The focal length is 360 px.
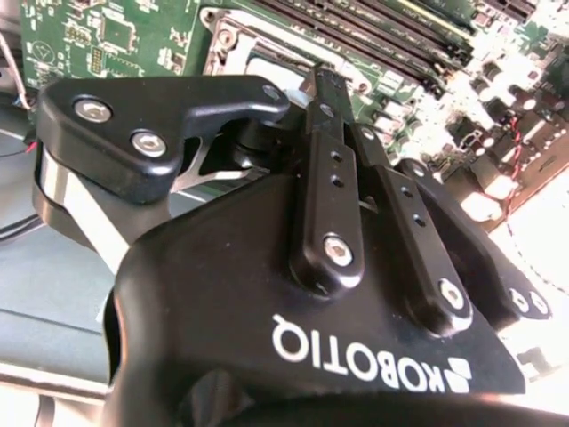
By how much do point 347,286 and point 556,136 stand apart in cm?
21.6

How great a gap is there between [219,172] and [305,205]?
0.043m

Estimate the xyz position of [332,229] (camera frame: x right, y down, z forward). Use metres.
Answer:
(0.009, 0.003, 0.069)

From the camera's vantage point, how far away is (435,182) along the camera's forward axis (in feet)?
0.373

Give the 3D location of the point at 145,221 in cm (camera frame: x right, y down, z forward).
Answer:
(-2.7, 0.2, 7.0)

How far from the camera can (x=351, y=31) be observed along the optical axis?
0.186 metres

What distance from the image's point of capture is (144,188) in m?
0.070

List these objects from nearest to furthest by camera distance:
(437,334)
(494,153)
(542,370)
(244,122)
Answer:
(437,334), (244,122), (542,370), (494,153)

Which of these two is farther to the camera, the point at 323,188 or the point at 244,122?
the point at 244,122

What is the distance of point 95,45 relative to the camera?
0.199m

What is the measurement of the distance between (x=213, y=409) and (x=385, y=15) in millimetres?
194

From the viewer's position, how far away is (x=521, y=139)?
210mm

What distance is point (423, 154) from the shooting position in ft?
0.775

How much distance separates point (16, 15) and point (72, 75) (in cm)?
4.3

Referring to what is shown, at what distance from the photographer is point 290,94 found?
12.1 centimetres

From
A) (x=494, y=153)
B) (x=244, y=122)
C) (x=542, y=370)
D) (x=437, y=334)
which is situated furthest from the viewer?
(x=494, y=153)

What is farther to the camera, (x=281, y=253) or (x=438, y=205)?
(x=438, y=205)

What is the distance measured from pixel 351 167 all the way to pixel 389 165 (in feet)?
0.075

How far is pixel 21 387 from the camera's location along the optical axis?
0.146 m

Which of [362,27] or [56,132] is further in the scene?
[362,27]

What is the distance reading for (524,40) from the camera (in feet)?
0.617

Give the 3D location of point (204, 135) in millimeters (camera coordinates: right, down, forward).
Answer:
(-21, -20, 93)

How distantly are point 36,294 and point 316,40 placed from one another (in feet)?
0.634
